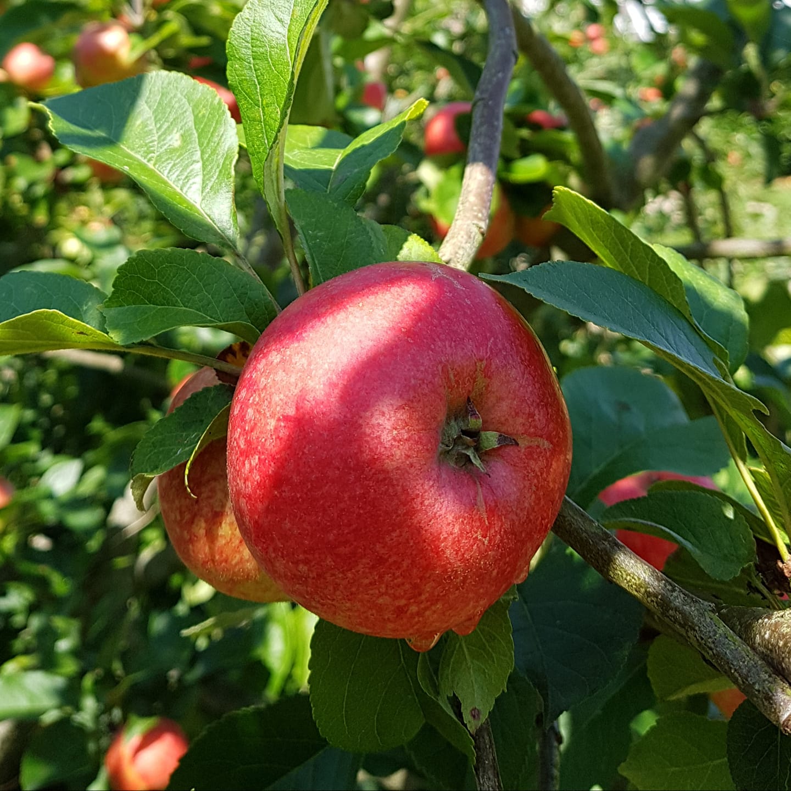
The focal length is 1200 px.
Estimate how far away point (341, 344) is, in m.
0.235
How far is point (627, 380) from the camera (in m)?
0.399
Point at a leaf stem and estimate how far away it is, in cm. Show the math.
Pixel: (183, 356)
Edge pixels: (125, 346), (240, 368)
Size in pixels = √((240 - 125)² + (368 - 346)²) = 117 px
Real size ≈ 2.7 cm
Depth = focal length × real size / size in pixels = 1200 × 2.7 / 117 = 27.7 cm
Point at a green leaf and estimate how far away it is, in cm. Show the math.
Pixel: (617, 307)
Edge pixels: (482, 276), (712, 352)
Size in pixels = √((712 - 482)² + (352 - 276)²) = 242 px
Real size ≈ 4.9 cm
Depth = focal length × real size / size in pixels = 1200 × 4.9 / 242 = 24.3 cm
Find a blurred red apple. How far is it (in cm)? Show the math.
Pixel: (210, 517)
Edge pixels: (176, 391), (233, 596)
Size in pixels = √((233 - 176)² + (596 - 391)²) = 213 px
Real size ≈ 5.1 cm
Depth = focal length × real size / size in pixels = 1200 × 5.1 / 213 = 28.7 cm
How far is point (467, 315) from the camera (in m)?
0.242
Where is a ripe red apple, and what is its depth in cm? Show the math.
Pixel: (399, 449)
Edge pixels: (389, 635), (411, 262)
Size in pixels = √((411 - 389)² + (635 - 262)²) = 374 px
Real size ≈ 7.3 cm
Depth = focal length × real size / size in pixels = 1200 × 7.3 / 374 = 23.4 cm
